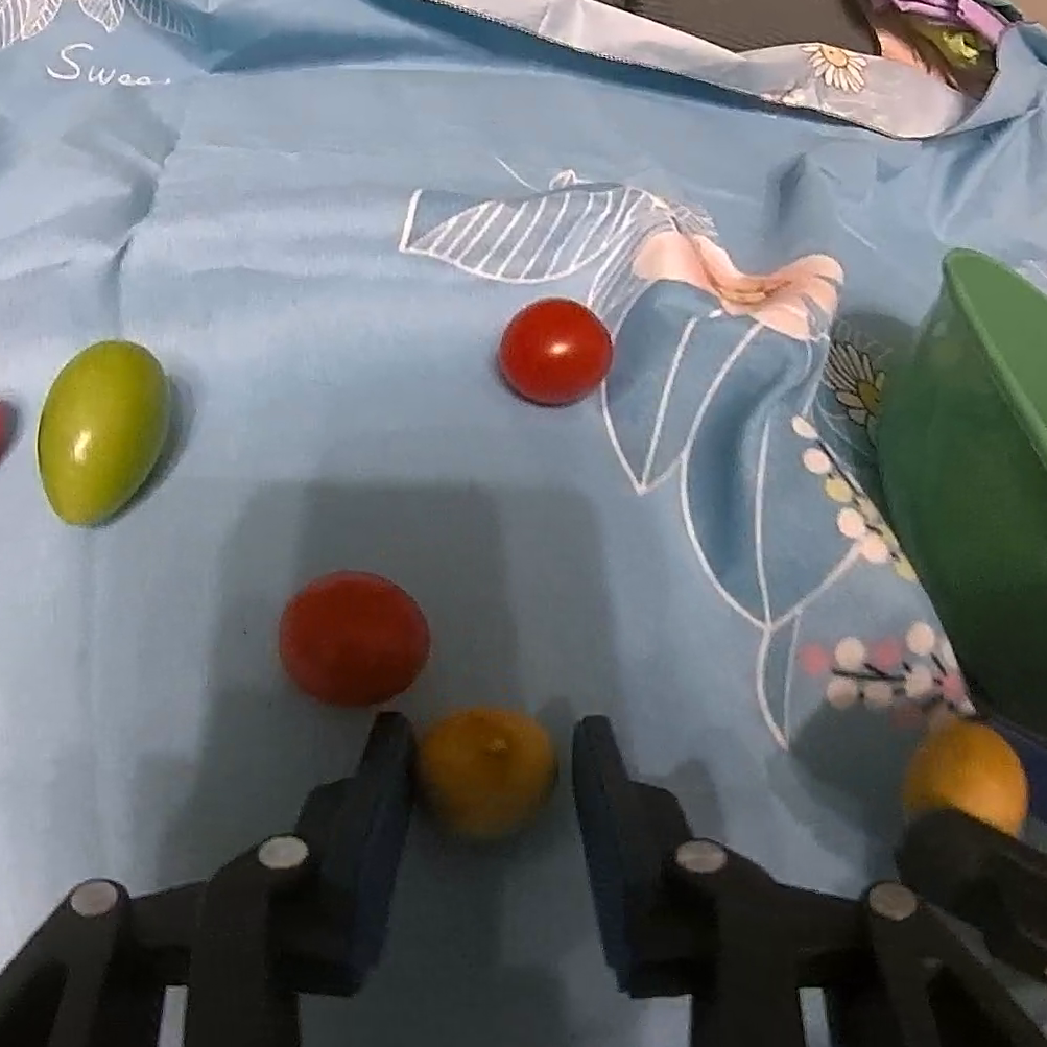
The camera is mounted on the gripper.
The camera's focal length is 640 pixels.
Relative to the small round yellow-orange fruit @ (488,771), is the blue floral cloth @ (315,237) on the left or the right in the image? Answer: left
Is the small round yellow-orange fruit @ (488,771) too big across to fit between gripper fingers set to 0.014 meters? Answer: yes
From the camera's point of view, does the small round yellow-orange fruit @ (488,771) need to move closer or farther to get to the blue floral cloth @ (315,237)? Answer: farther
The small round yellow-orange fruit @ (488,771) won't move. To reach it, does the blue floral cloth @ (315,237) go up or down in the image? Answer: down
